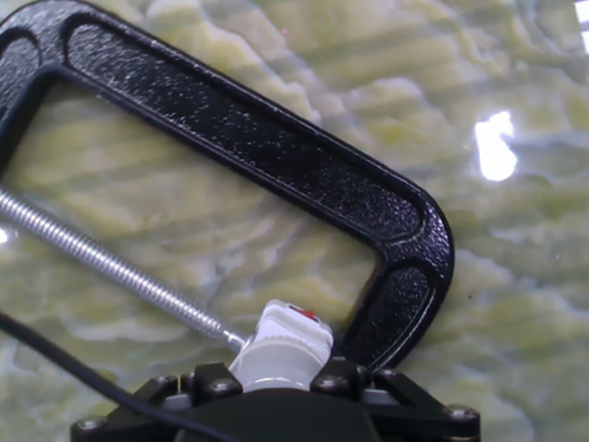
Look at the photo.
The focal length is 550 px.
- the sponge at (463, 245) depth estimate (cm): Not found.
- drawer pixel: Not found.
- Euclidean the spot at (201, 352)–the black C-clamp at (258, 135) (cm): 13.2
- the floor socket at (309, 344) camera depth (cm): Floor socket not visible.
